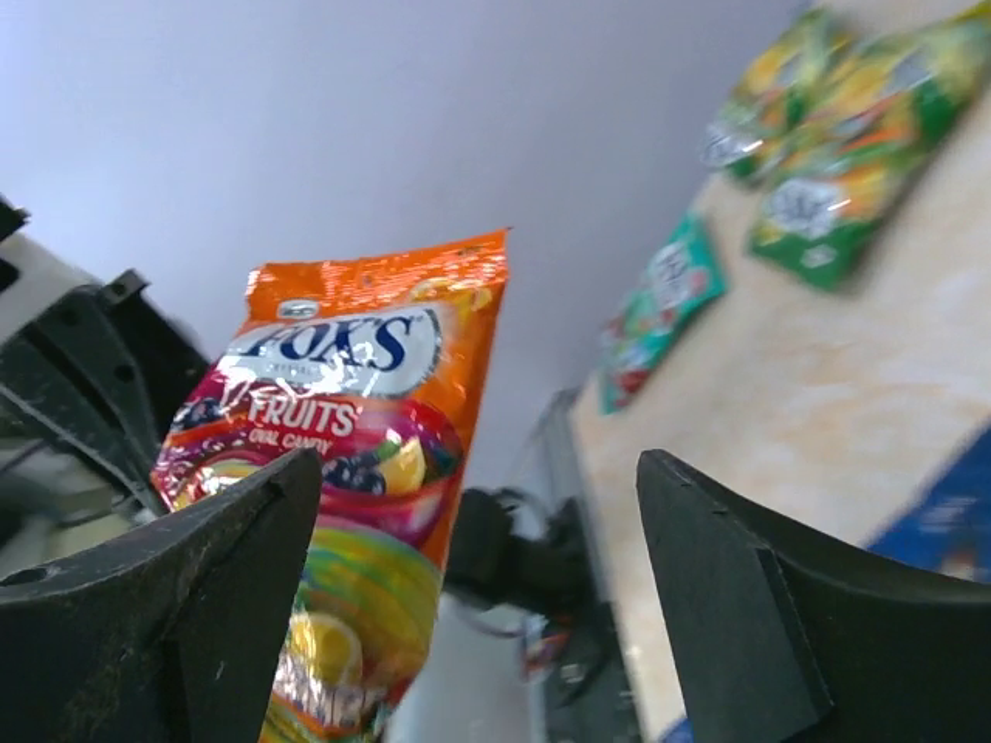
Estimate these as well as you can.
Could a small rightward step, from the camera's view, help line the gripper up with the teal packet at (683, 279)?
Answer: Yes.
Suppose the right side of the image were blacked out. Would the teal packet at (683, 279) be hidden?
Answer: Yes.
